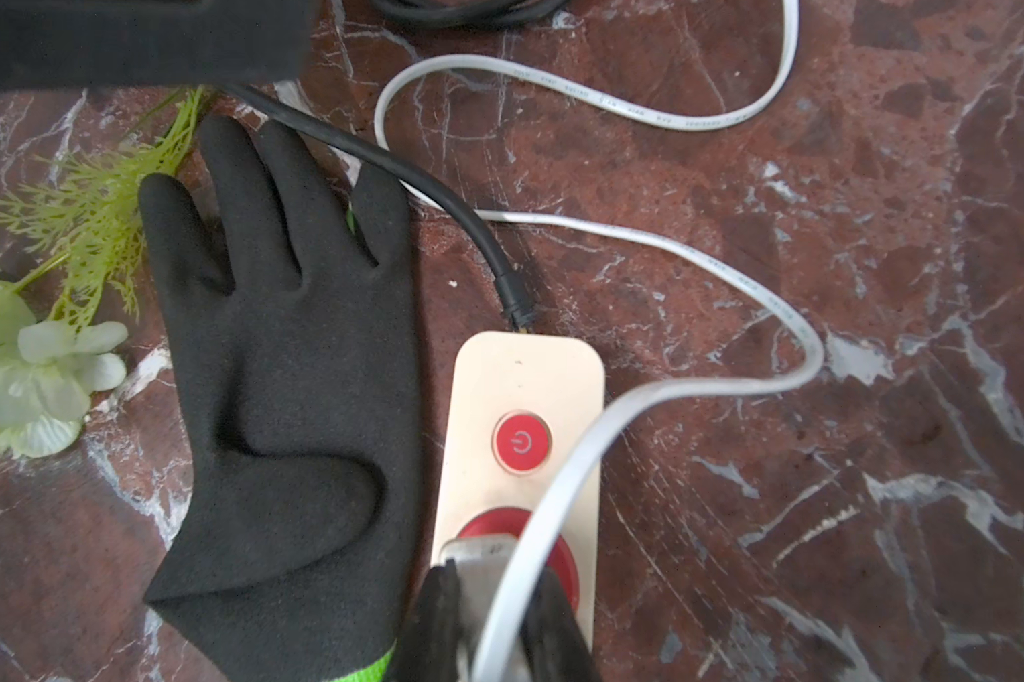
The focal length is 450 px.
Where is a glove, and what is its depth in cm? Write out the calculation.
Position in the image: (290, 376)
Opposite edges: (184, 421), (421, 419)
Apparent span = sqrt((421 - 184)^2 + (421 - 419)^2) = 237 px
Real span: about 8.7 cm
Depth = focal length * real span / apparent span = 450 * 8.7 / 237 = 16.5 cm
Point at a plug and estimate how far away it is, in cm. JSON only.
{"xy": [476, 560], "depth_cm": 8.7}
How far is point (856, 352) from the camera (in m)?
0.153
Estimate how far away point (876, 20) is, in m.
0.181
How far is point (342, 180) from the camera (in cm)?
19.6
